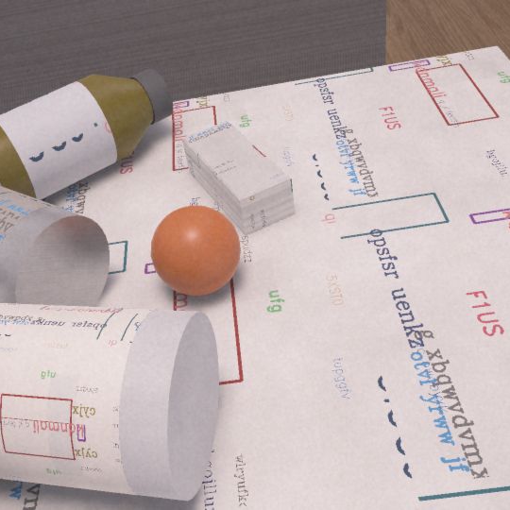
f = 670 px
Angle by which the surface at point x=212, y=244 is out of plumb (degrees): 40
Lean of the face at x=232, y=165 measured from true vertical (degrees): 90
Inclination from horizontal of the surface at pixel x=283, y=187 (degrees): 89
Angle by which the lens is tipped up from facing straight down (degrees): 48
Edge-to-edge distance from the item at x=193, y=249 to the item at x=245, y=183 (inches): 0.6
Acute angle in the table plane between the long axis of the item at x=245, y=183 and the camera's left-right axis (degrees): 61
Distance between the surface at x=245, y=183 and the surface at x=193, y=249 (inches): 2.4
